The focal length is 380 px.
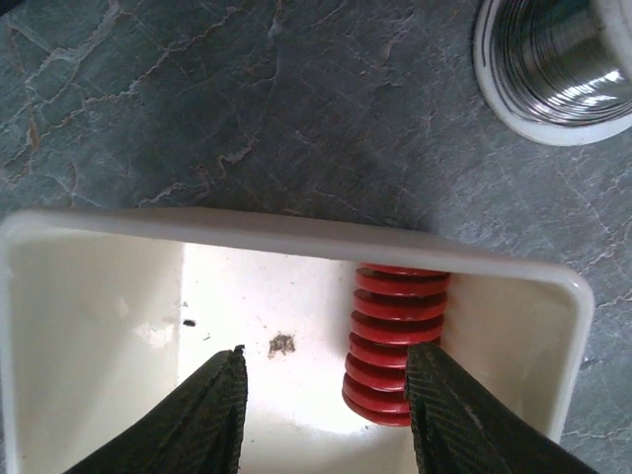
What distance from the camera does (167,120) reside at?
0.138 meters

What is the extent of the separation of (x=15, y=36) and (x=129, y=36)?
1.59 inches

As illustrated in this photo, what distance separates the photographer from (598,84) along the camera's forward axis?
103 millimetres

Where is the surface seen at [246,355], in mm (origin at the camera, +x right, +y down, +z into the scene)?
(-25, 43, 150)

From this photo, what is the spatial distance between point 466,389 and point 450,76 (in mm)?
102

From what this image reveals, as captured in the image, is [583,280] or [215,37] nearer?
[583,280]

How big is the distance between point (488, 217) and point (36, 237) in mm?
131

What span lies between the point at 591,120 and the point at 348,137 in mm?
78

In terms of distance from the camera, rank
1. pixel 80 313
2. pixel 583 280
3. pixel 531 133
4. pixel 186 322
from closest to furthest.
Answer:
pixel 583 280, pixel 80 313, pixel 531 133, pixel 186 322

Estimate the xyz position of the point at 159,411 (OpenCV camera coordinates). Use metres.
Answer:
(-0.026, 0.029, 0.068)

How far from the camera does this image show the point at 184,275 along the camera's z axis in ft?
0.485

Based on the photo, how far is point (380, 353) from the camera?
0.119 metres

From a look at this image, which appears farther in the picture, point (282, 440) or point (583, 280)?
point (282, 440)

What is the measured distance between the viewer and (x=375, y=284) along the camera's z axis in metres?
0.117

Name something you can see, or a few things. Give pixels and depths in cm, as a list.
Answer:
- cream tray (89, 326): 9.7 cm
- large red spring (393, 344): 11.8 cm

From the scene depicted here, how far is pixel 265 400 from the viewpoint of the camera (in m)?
0.153

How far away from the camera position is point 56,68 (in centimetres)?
13.6

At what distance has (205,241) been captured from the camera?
2.77 inches
